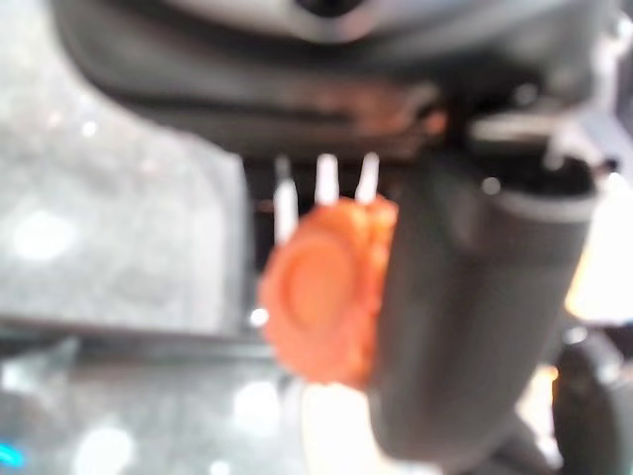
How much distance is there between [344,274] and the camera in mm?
82

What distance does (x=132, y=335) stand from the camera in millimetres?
240

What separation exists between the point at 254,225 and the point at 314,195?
0.023m

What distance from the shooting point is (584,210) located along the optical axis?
2.54 inches

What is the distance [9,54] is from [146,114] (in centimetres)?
70.7

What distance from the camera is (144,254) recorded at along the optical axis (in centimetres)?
57.2

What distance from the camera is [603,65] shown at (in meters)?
0.065

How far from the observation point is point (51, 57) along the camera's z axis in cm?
52.6

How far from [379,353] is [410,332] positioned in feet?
0.046

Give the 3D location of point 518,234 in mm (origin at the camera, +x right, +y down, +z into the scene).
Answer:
(31, -2, 49)

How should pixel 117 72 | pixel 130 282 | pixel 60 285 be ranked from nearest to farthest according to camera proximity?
1. pixel 117 72
2. pixel 60 285
3. pixel 130 282

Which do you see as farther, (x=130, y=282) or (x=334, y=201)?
(x=130, y=282)

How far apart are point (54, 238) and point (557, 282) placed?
62.3 cm

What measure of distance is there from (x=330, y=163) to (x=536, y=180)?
0.162 ft

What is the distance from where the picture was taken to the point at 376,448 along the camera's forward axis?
7.9 centimetres

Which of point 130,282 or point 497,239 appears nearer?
point 497,239

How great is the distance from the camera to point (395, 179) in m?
0.090

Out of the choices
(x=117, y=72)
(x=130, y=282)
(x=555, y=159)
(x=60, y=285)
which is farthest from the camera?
(x=130, y=282)

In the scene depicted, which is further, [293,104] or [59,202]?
[59,202]

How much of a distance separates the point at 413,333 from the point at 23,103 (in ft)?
2.295

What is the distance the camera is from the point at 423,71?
44mm

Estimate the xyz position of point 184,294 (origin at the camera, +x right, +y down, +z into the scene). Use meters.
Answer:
(-0.297, 0.092, 0.611)

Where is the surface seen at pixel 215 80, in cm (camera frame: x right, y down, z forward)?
(-1.8, -2.6, 4.6)
